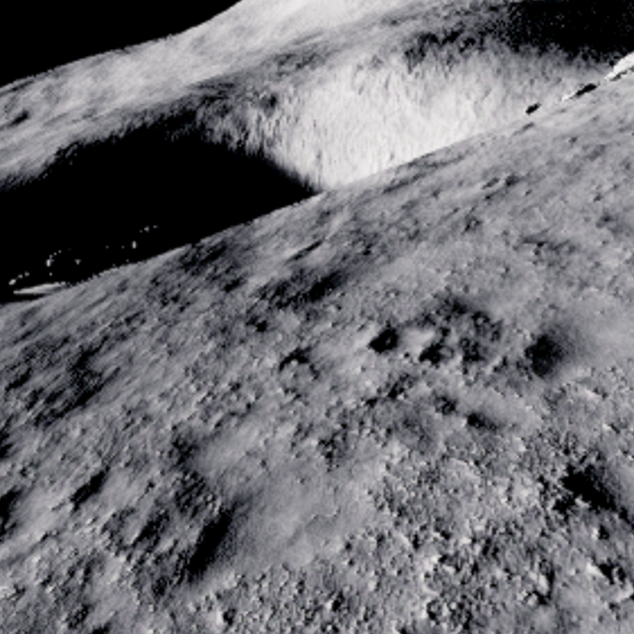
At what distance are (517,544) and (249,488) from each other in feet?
8.14

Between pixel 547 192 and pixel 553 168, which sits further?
pixel 553 168

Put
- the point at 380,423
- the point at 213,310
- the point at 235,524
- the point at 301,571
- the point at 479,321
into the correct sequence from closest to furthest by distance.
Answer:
the point at 301,571 < the point at 235,524 < the point at 380,423 < the point at 479,321 < the point at 213,310

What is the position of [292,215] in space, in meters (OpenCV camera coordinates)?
(-0.68, -2.35, 16.79)

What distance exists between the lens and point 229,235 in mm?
16464

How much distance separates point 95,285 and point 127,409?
6.58 m

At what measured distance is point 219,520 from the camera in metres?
6.87

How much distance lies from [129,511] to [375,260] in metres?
6.52

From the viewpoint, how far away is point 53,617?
605cm

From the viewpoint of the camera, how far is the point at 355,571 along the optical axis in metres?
5.98

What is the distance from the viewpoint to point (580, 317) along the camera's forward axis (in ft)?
29.8

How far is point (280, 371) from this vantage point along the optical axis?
943 centimetres

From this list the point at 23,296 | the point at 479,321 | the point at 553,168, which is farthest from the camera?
the point at 23,296

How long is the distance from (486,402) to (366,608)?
2.86 meters

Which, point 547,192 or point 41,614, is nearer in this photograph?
point 41,614

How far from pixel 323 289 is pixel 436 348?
3.00m

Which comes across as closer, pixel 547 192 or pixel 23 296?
pixel 547 192

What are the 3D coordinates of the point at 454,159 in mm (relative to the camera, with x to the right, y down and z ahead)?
(3074, -3783, 18116)

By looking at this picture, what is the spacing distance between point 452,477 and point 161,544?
2.69 m

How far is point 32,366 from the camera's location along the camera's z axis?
1157 cm

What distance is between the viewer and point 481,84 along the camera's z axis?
8232cm

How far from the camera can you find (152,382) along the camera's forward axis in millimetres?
9956

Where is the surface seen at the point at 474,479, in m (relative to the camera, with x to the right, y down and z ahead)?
(1.27, 1.39, 6.77)
